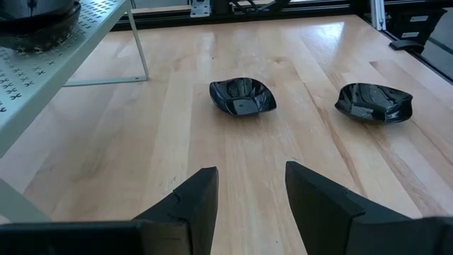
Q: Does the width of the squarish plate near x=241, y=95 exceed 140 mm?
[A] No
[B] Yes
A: A
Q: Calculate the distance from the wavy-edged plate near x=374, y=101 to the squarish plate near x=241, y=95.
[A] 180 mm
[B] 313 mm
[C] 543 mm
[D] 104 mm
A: A
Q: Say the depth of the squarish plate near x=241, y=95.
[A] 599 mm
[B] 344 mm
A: B
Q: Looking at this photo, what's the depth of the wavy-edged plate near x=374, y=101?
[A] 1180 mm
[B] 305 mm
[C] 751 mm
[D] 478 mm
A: B
